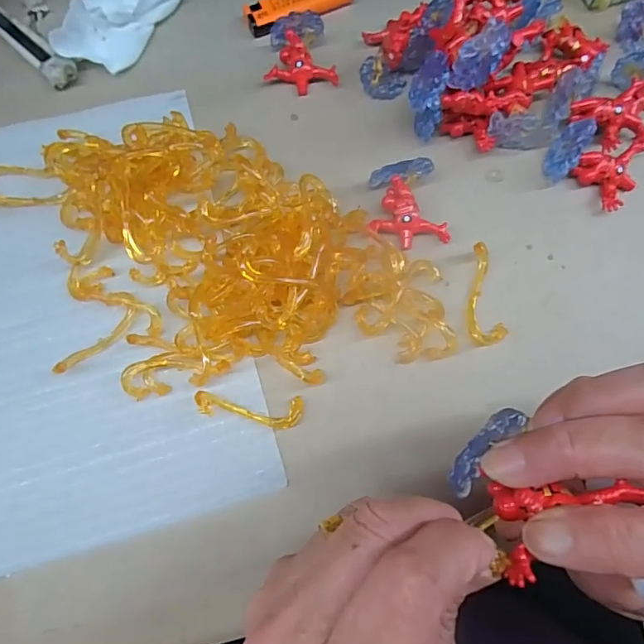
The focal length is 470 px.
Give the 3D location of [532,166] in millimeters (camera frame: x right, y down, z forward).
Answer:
(135, -100, 306)

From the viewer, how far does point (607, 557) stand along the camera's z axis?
0.137 m

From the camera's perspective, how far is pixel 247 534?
9.72 inches

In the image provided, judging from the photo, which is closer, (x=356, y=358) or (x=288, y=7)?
(x=356, y=358)

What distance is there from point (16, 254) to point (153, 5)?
0.687 ft

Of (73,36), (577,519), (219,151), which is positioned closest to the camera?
(577,519)

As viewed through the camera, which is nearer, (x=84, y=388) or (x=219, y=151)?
(x=84, y=388)

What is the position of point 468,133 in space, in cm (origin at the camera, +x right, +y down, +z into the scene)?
(9.5, -12.3, 30.8)

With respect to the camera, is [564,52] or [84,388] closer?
[84,388]

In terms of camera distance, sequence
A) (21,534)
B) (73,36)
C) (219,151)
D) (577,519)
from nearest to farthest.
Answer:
(577,519), (21,534), (219,151), (73,36)

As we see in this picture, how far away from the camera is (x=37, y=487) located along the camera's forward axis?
0.249 m

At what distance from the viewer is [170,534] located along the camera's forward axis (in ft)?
0.812

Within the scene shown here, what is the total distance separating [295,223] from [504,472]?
0.546 feet

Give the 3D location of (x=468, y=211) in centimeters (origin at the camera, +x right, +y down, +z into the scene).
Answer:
(9.1, -6.9, 29.7)

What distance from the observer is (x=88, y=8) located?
0.325m

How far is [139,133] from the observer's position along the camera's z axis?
275 mm

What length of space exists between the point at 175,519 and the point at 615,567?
200mm

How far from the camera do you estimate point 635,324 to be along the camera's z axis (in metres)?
0.276

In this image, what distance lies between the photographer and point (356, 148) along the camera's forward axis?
1.043 feet

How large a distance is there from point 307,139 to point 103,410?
21.6 centimetres

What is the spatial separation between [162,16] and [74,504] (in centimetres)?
34.3

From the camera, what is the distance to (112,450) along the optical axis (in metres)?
0.255
